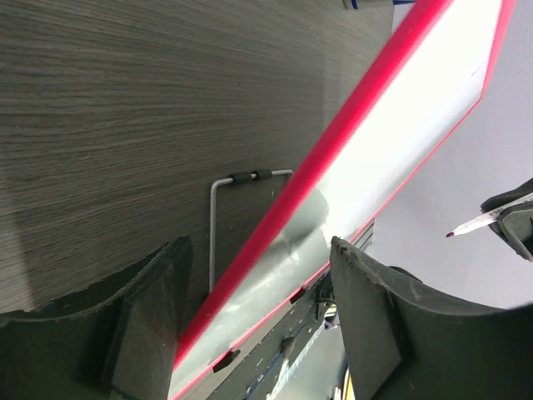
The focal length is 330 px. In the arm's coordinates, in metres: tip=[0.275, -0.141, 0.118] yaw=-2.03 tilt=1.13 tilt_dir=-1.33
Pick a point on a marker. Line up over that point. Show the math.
Marker: pixel (489, 217)
Where the gripper would land: (115, 208)
Error right in the picture ≈ 0.222 m
Error up in the picture ≈ -0.031 m
Picture right, in the arm's axes = (cos(yaw), sin(yaw)) = (cos(-2.03), sin(-2.03)) = (-0.443, -0.896)
Picture up, in the arm's axes = (-sin(yaw), cos(yaw)) = (0.896, -0.443)
Move = error right * picture right + error up * picture up = 0.222 * (-0.443, -0.896) + (-0.031) * (0.896, -0.443) = (-0.126, -0.185) m
Goal = tip + move = (0.275, -0.141) + (-0.126, -0.185) = (0.149, -0.326) m
Distance to move = sqrt((-0.126)^2 + (-0.185)^2) = 0.224 m
Lined up to begin with (within 0.02 m)? 0.224 >= 0.02, so no
